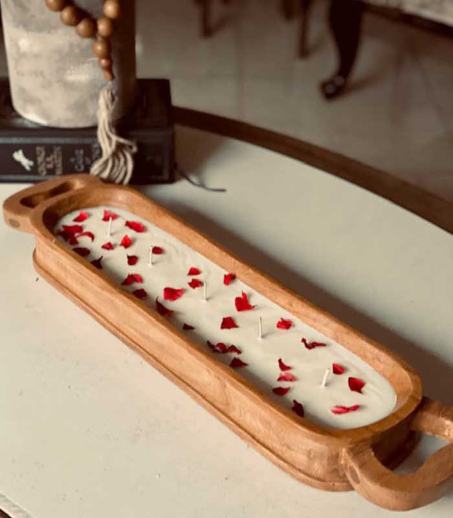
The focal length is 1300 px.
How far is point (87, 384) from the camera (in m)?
1.033
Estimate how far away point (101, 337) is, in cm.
107.7
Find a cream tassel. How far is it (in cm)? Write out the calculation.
Position in the image: (112, 144)
Opposite edges: (104, 88), (117, 182)
Size in the image = sqrt((117 - 104)^2 + (182 - 88)^2) = 95 px
True size ≈ 9.0 cm
Distance from the camera = focal length * true size / size in the image = 1300 * 9.0 / 95 = 123.2 cm
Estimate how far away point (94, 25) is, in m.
1.180
